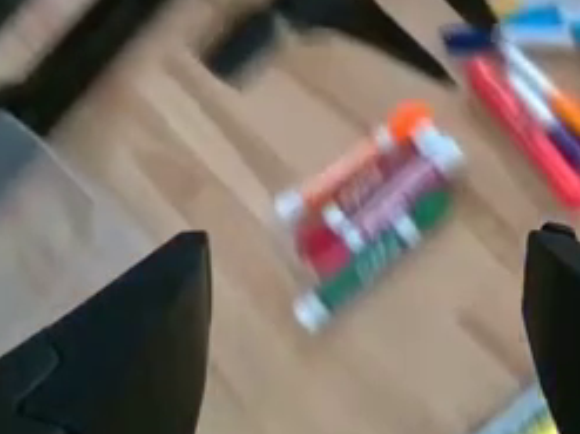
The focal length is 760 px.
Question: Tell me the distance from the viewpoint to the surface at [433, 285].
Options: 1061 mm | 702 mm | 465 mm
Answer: 465 mm

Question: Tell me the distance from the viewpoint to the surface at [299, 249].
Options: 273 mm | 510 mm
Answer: 510 mm

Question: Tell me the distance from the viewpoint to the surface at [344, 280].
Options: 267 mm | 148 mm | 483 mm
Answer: 483 mm

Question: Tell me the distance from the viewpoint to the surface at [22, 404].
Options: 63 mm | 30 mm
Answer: 63 mm

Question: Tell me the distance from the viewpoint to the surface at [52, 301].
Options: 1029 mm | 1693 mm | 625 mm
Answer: 625 mm

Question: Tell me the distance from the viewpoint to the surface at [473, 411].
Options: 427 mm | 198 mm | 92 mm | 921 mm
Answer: 427 mm

